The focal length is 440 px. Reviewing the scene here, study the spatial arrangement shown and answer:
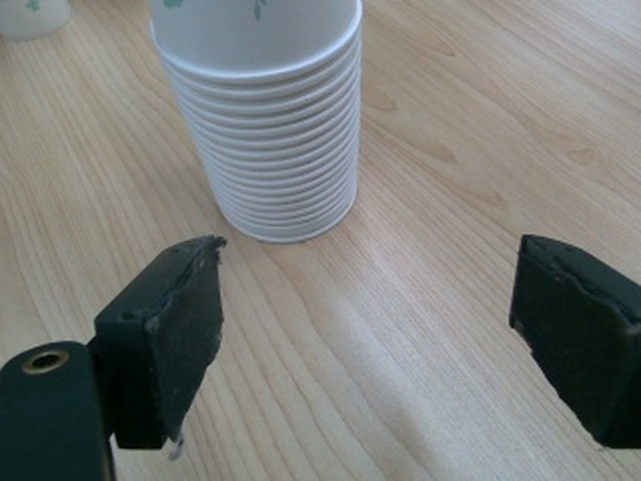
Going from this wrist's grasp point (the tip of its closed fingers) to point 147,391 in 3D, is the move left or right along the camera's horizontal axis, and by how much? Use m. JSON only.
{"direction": "left", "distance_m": 0.039}

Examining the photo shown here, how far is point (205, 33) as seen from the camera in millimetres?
123

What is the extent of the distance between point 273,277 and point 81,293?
0.089 m

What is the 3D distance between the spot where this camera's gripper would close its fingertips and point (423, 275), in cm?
9.3

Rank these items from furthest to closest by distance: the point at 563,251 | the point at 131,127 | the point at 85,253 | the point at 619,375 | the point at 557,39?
the point at 557,39 > the point at 131,127 > the point at 85,253 > the point at 563,251 > the point at 619,375

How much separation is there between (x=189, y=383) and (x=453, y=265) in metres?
0.146

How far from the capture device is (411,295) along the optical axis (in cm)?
19.2

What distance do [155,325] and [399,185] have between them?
17.6 centimetres

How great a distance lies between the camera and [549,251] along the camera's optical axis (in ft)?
0.292

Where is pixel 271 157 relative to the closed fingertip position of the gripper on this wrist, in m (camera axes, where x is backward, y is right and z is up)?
(-0.049, -0.030, 0.039)

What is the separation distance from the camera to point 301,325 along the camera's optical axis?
0.188 metres

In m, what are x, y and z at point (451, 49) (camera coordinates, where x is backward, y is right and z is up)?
(-0.284, 0.087, 0.126)

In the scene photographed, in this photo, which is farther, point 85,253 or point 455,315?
point 85,253

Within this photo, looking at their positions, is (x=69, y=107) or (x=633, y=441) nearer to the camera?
(x=633, y=441)

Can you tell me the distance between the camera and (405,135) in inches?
9.62

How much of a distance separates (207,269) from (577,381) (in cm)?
7.6

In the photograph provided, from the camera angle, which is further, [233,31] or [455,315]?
[455,315]

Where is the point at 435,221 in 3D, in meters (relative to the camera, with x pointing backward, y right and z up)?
(-0.213, 0.057, 0.009)

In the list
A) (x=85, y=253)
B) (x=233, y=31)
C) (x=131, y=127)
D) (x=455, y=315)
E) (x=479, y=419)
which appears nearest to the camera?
(x=233, y=31)

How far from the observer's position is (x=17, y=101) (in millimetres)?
276

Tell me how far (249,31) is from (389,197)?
0.120 m

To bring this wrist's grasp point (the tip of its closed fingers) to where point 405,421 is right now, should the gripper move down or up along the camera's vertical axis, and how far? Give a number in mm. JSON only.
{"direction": "down", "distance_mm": 61}

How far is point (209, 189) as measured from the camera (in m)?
0.231

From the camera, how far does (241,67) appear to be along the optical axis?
0.427ft

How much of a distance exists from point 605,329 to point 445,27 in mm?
282

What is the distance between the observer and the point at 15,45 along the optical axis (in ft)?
1.012

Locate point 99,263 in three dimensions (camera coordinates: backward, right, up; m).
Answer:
(-0.210, -0.106, -0.011)
